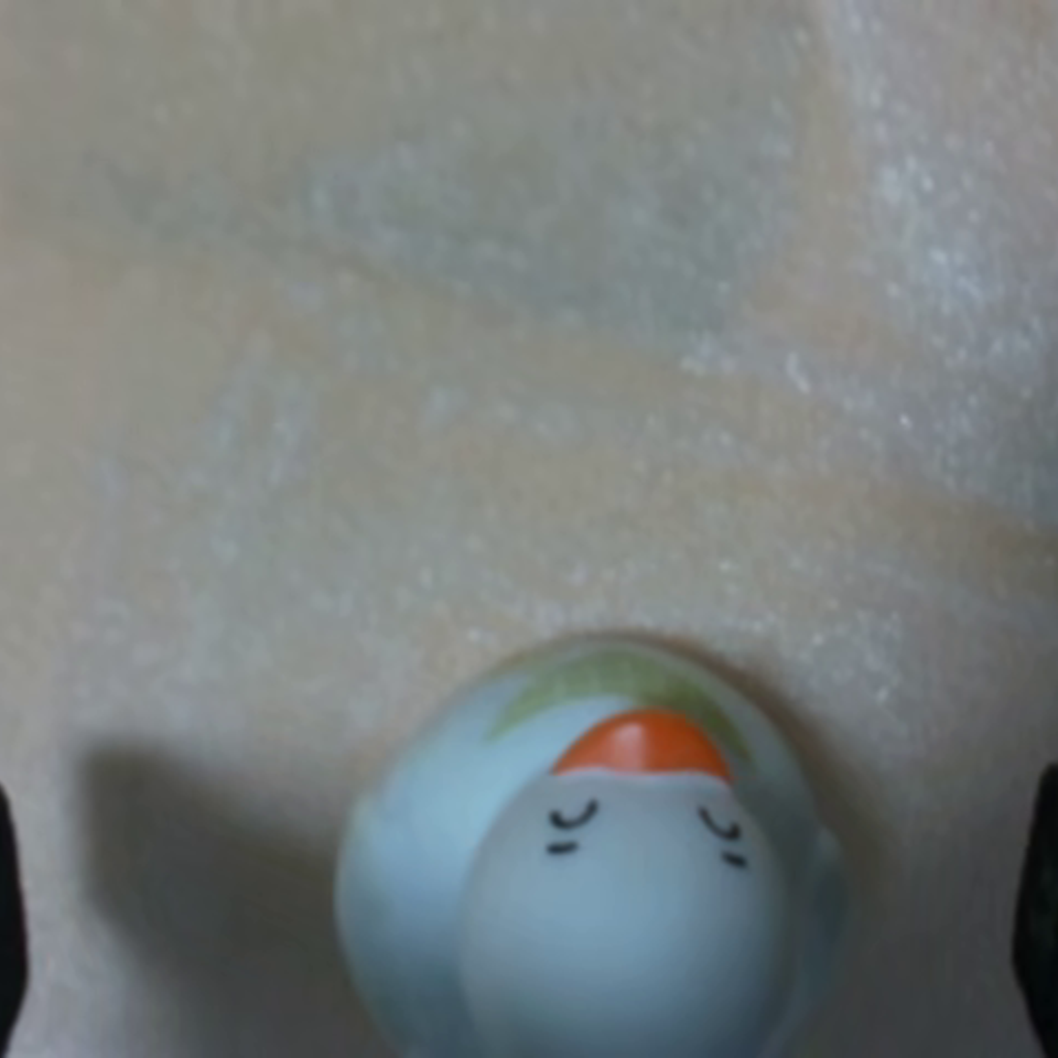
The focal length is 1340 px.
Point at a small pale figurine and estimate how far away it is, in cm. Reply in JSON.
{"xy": [589, 869], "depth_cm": 9.5}
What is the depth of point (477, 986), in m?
0.099
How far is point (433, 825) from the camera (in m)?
0.112
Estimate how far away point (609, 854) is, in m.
0.095
